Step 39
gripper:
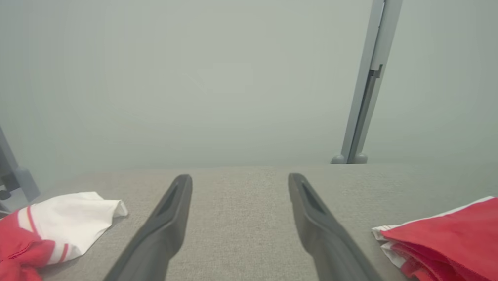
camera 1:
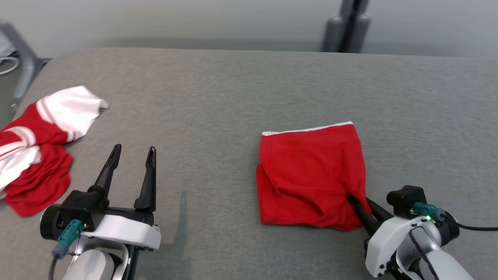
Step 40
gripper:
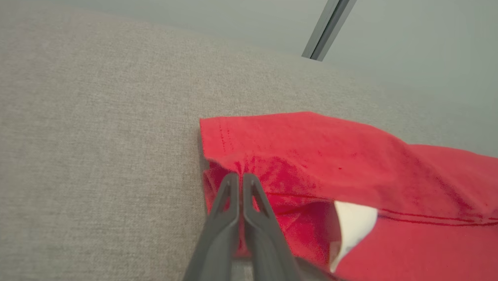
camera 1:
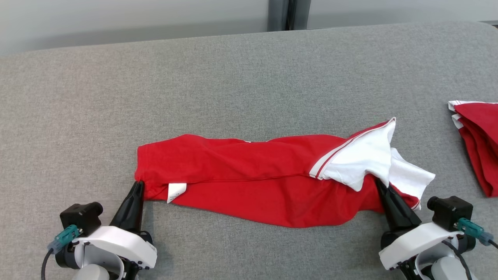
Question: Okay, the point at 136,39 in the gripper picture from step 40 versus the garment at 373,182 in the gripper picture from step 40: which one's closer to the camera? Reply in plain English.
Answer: The garment at 373,182 in the gripper picture from step 40 is closer.

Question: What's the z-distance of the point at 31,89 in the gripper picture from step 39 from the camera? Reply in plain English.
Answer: Depth: 60 cm.

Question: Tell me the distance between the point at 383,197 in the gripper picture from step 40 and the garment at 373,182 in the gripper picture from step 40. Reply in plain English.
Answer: Approximately 1 cm.

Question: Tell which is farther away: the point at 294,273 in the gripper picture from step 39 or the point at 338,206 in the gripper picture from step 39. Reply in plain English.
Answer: It's the point at 338,206 in the gripper picture from step 39.

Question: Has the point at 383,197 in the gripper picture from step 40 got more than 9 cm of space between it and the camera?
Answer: yes

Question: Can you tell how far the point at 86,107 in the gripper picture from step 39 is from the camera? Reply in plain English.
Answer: The point at 86,107 in the gripper picture from step 39 sits about 63 cm away.

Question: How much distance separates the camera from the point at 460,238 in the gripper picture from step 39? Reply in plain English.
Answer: Maybe 21 cm.

